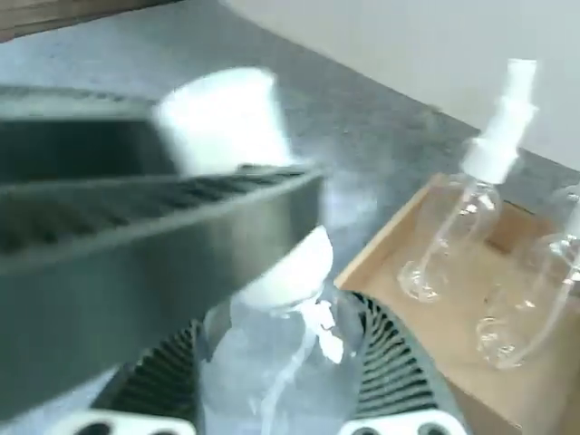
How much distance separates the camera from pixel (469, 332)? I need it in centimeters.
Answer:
The depth is 29.3 centimeters.
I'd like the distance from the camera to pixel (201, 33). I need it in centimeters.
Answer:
Approximately 67.1 centimeters.
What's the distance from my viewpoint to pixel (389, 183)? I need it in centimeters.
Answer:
Looks like 41.6 centimeters.
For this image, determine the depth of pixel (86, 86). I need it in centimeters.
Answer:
Its depth is about 51.8 centimeters.
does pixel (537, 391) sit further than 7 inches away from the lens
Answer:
Yes
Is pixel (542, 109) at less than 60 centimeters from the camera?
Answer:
Yes
